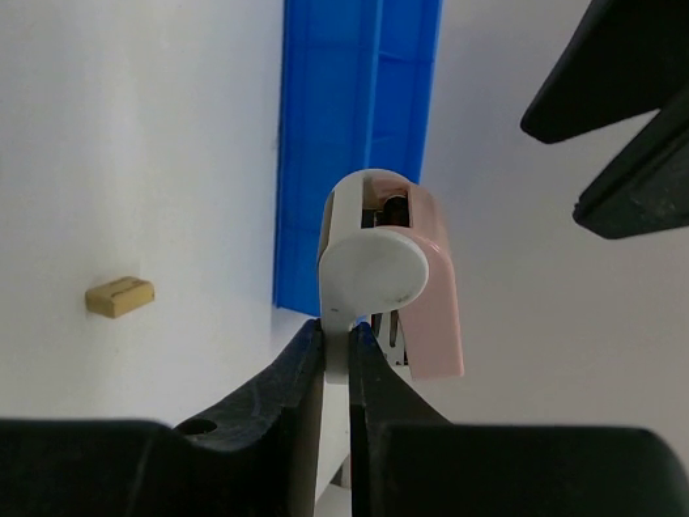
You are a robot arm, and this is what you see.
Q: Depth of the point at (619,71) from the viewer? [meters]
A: 0.159 meters.
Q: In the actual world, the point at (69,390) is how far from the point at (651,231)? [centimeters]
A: 30.8 centimeters.
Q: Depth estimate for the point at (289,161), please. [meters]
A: 0.469 meters.
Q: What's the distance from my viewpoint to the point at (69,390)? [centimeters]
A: 30.1 centimeters.
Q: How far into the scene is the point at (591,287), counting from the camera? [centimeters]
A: 67.3 centimeters.
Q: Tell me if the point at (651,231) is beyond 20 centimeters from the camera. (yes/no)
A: No.
